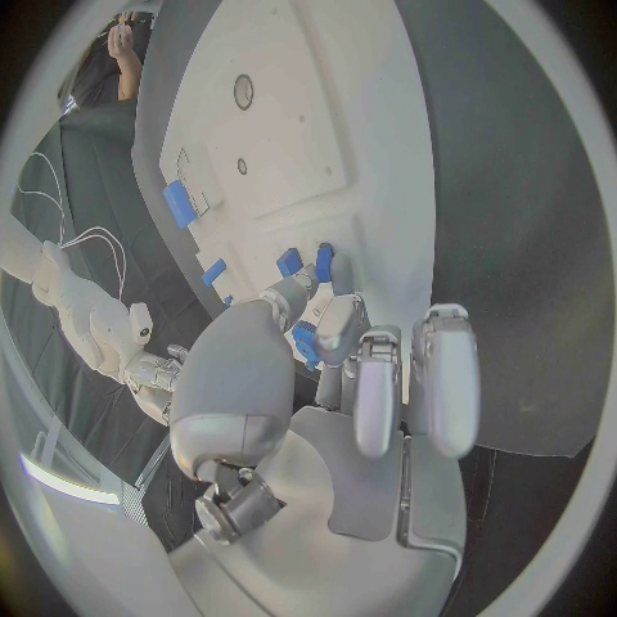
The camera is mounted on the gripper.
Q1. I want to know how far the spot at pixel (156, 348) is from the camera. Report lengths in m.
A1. 0.860

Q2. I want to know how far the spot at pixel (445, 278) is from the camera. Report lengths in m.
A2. 0.100

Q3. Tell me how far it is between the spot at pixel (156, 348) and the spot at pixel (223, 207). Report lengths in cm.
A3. 117.1

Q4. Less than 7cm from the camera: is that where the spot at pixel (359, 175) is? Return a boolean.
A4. False

